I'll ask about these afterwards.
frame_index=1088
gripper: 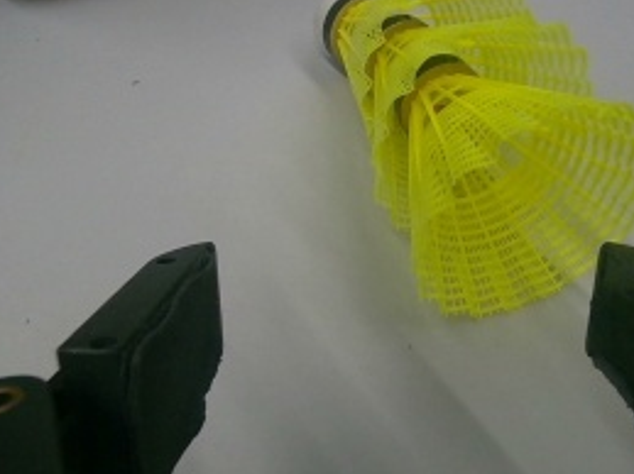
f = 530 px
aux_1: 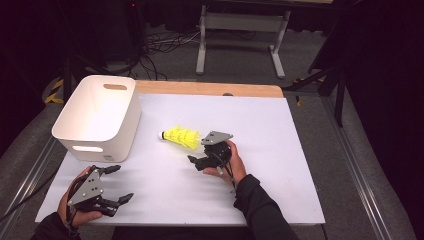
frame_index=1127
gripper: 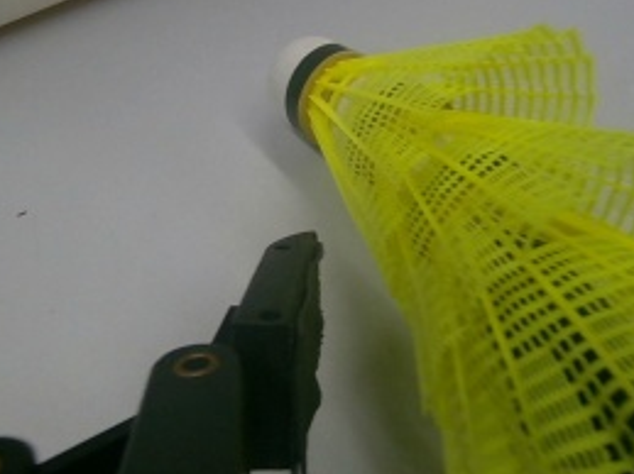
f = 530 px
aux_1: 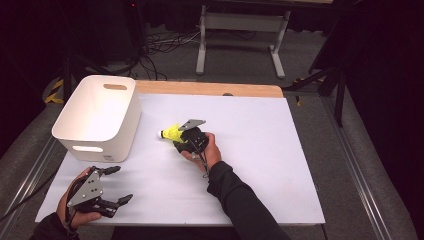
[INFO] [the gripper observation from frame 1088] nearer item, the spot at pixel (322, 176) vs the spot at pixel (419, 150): the spot at pixel (419, 150)
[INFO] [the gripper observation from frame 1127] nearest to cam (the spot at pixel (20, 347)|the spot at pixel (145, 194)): the spot at pixel (20, 347)
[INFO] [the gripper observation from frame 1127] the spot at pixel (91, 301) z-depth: 13.4 cm
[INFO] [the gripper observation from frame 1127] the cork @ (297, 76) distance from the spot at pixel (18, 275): 8.6 cm
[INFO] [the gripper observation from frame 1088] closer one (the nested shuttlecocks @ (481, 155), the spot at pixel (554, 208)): the nested shuttlecocks @ (481, 155)
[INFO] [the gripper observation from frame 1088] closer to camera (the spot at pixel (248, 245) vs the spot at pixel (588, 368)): the spot at pixel (588, 368)
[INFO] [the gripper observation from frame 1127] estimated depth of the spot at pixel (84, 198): 15.1 cm
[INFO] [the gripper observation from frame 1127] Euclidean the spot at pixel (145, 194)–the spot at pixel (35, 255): 3.1 cm
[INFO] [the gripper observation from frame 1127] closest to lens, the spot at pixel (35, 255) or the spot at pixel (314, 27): the spot at pixel (35, 255)
